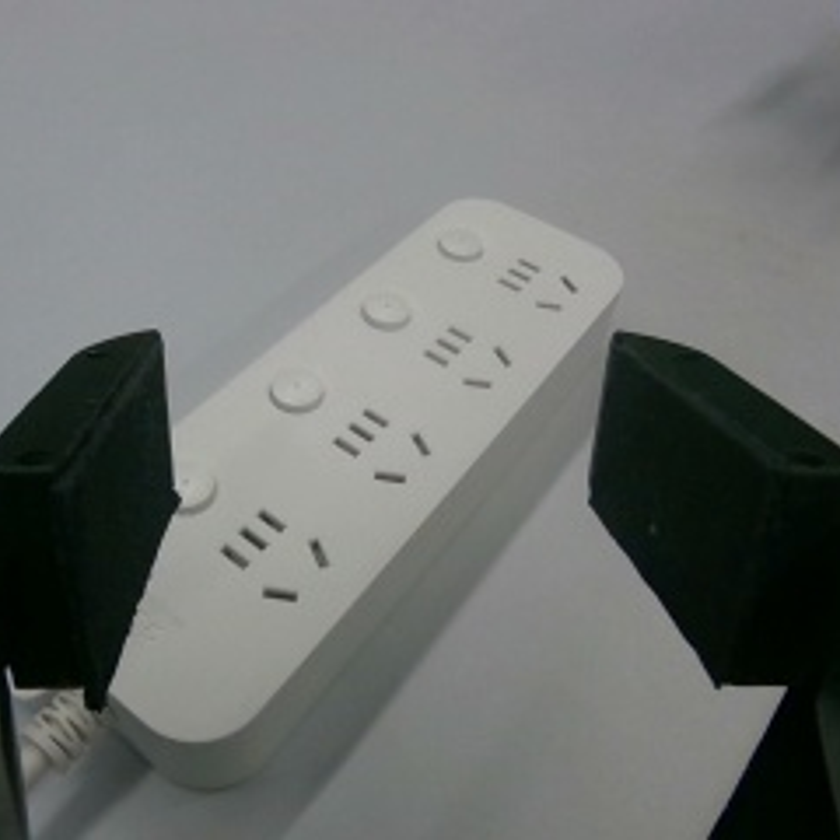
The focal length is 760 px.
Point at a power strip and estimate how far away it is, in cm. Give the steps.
Pixel: (344, 449)
Opposite edges: (230, 381), (435, 557)
Size in pixels = sqrt((435 - 230)^2 + (557 - 381)^2) = 270 px
Real size: about 7.3 cm
Depth = focal length * real size / size in pixels = 760 * 7.3 / 270 = 20.5 cm
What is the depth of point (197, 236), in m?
0.30
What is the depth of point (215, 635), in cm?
16.4
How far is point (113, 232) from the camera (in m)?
0.30
